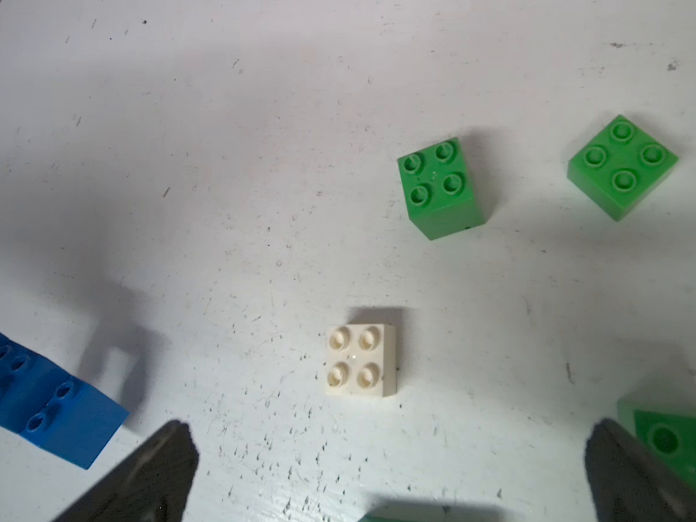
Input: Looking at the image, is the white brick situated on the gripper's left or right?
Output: Left.
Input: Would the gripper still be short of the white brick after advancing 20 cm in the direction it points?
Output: Nope.
